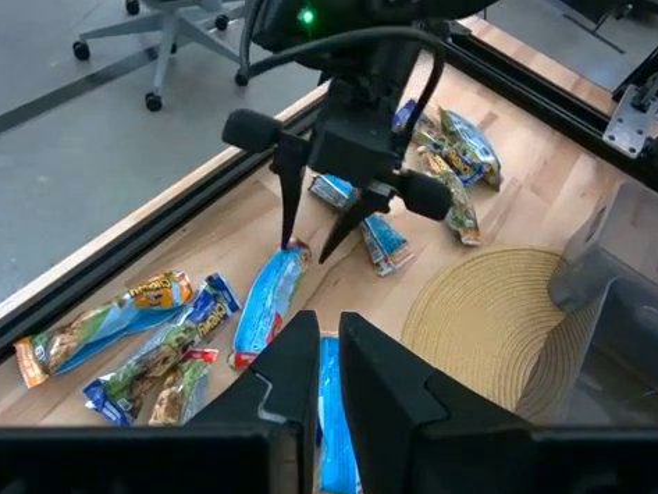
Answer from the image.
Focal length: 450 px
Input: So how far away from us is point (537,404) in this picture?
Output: roughly 35.9 centimetres
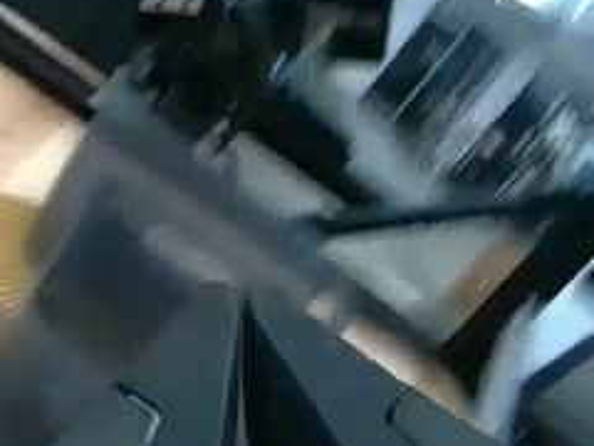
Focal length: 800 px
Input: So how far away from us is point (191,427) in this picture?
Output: roughly 6.7 centimetres
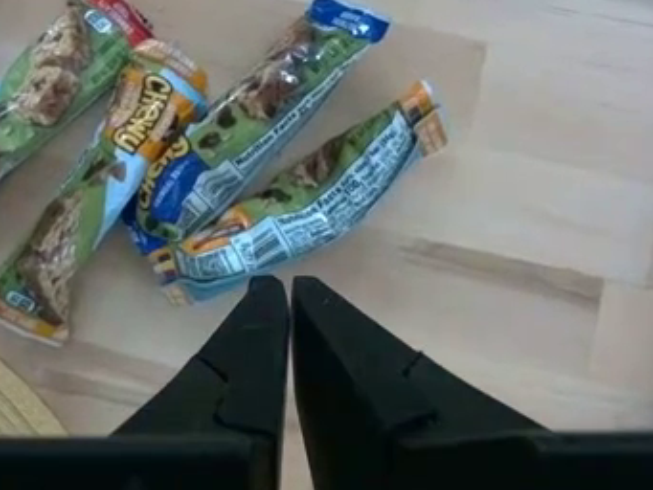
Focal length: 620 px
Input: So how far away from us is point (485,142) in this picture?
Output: roughly 27.2 centimetres
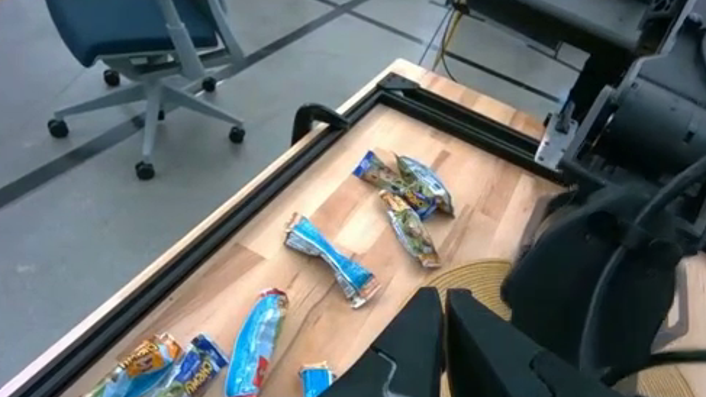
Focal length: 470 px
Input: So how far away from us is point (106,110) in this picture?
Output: roughly 202.0 centimetres
